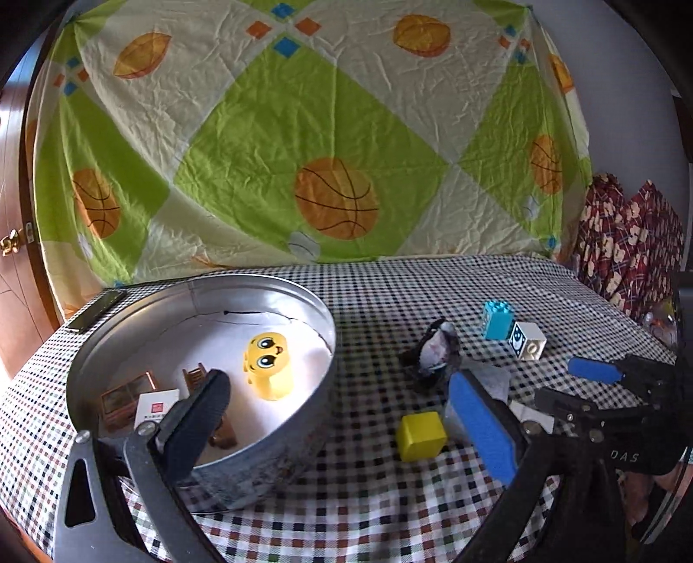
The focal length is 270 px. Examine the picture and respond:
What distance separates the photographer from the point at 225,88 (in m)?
0.325

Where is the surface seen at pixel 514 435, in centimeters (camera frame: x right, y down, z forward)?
(5.5, 4.4, 6.1)

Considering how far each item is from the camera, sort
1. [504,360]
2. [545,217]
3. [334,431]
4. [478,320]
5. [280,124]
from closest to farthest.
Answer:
[334,431]
[504,360]
[478,320]
[280,124]
[545,217]

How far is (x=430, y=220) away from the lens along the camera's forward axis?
0.513 meters

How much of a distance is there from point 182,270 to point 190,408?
50.0cm

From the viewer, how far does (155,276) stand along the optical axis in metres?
0.459

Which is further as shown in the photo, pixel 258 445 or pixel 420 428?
pixel 420 428

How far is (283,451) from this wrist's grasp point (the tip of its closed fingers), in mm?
63

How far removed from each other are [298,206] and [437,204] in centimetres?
28.0

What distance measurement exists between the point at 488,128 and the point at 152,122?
68.0cm

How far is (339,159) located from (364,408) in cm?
40.1

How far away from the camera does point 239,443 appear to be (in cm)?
17.3

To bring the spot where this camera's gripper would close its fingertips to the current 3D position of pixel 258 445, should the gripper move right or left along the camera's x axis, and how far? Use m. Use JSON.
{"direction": "left", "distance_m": 0.041}

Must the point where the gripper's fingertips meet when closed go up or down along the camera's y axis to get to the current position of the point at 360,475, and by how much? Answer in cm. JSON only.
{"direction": "down", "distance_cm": 9.2}

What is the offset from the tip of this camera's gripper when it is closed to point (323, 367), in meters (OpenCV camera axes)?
(-0.015, 0.033, 0.116)

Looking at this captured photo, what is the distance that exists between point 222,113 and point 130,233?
0.303 metres

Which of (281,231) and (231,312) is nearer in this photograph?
(231,312)

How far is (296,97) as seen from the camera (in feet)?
1.178

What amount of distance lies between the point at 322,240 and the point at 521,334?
38.5 cm

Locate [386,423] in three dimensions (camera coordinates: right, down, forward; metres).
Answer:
(0.040, 0.105, 0.198)

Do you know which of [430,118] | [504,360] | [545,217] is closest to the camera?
[504,360]

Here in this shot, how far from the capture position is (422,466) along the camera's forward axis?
0.159 metres

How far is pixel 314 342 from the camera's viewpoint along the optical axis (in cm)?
27.6

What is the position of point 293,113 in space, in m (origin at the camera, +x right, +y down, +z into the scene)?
(-0.079, -0.315, 0.372)

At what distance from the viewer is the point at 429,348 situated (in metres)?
0.212

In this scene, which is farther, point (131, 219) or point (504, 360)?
point (131, 219)

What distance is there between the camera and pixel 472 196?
492mm
